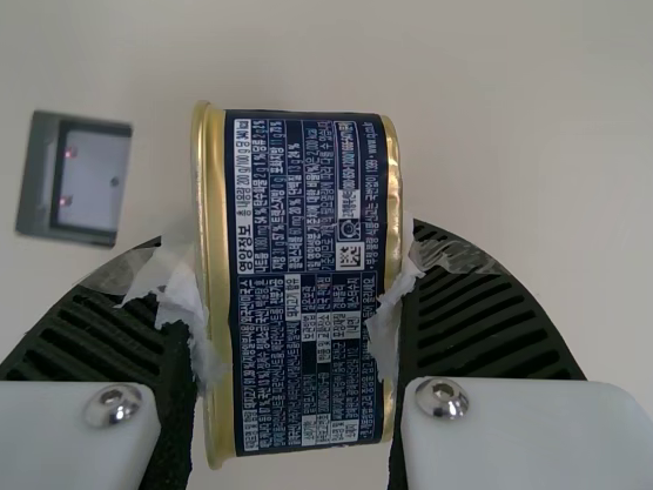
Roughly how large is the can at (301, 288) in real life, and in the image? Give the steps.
Real size ≈ 8.0 cm
Edge pixels: (293, 112), (309, 448)
Size in the image = √((309 - 293)² + (448 - 112)²) = 336 px
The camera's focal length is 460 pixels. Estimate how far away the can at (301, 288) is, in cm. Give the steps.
Depth = focal length × real size / size in the image = 460 × 8.0 / 336 = 11.0 cm
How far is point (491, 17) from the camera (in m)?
0.231
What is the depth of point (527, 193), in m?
0.230
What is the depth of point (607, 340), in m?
0.230
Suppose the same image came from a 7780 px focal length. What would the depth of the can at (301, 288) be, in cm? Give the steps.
Depth = focal length × real size / size in the image = 7780 × 8.0 / 336 = 185.2 cm
